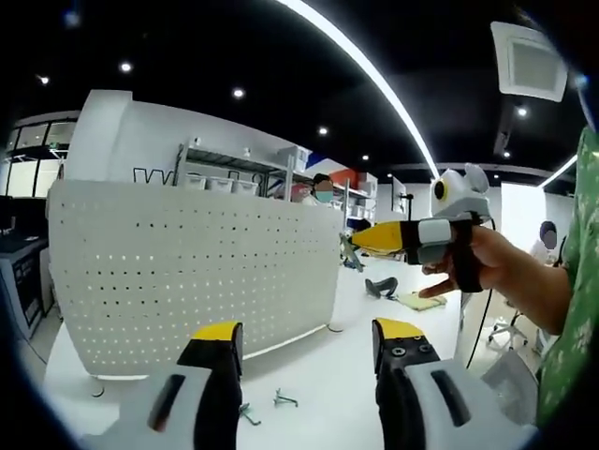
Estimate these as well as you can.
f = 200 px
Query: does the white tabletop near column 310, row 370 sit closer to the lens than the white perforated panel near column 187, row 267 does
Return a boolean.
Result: false
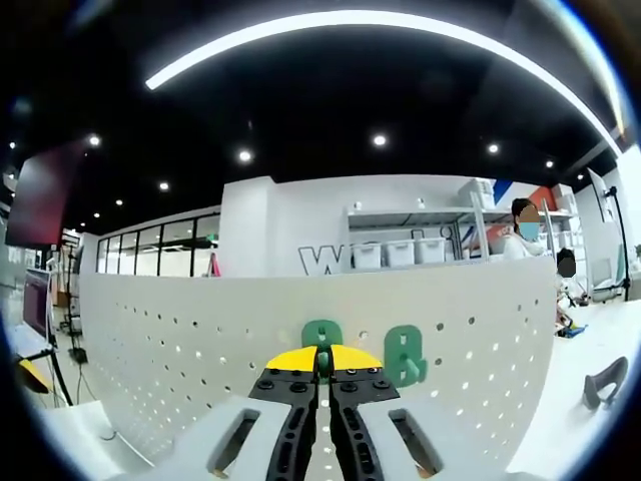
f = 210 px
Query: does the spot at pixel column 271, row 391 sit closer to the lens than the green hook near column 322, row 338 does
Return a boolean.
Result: true
